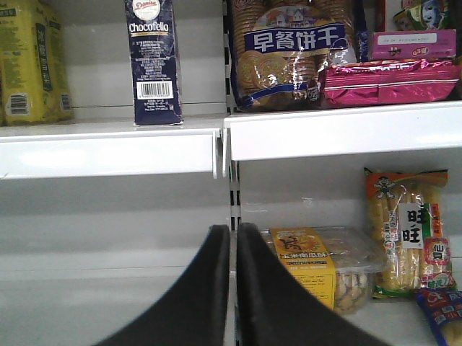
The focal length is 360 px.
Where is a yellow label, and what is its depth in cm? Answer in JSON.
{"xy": [302, 251], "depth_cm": 52.1}
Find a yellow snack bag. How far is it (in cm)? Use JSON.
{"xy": [27, 100], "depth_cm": 48.8}
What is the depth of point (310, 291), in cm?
48.9
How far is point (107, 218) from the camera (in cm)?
65.6
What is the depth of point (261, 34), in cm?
50.1
